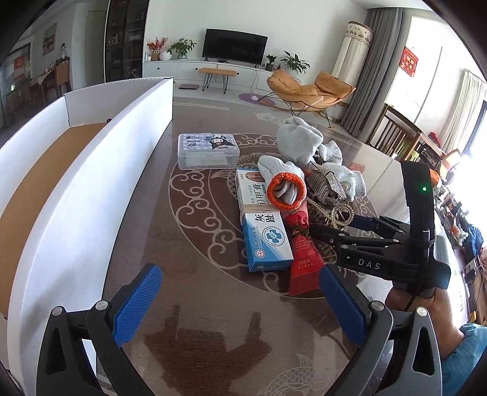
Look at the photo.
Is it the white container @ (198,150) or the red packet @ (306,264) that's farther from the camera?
white container

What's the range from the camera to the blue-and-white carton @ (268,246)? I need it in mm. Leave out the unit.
173

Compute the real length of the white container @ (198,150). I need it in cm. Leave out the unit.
8.8

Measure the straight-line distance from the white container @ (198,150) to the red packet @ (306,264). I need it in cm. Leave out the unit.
19.8

